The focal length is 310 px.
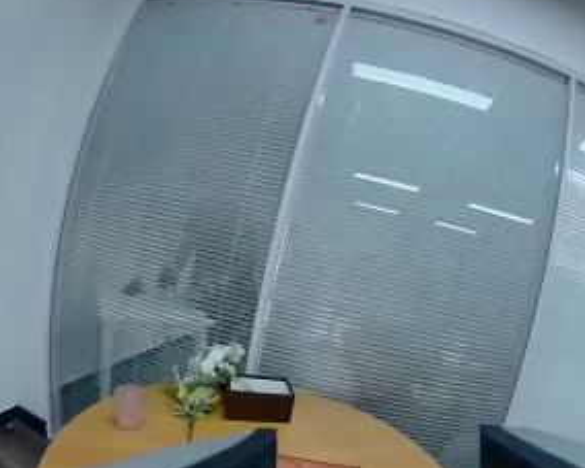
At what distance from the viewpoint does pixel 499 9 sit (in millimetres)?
1327

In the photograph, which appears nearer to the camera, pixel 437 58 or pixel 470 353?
pixel 470 353

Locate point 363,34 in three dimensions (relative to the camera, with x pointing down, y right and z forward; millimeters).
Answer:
(-1005, 294, 1432)

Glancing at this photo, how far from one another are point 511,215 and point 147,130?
5.985 feet

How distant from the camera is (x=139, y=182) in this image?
1.586 m

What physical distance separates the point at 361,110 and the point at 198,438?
139.7 cm

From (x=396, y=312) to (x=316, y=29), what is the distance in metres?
1.432

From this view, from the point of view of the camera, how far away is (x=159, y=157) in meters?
1.576

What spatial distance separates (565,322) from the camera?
1064 millimetres

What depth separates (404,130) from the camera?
1328 mm

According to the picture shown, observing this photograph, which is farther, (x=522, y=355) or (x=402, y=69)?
(x=402, y=69)

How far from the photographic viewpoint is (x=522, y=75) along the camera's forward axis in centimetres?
125.5

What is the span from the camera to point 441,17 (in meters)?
1.376

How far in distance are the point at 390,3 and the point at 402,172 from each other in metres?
0.965

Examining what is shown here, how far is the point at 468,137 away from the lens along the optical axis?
1268 mm

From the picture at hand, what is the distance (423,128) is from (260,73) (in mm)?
822

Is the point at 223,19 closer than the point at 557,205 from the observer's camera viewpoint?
No

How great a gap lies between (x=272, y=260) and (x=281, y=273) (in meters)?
0.064

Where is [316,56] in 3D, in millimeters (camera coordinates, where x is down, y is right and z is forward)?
(-860, 76, 1465)

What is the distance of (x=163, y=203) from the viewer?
153.5 centimetres

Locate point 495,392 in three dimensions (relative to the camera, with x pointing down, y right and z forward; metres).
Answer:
(0.728, 0.896, 1.095)
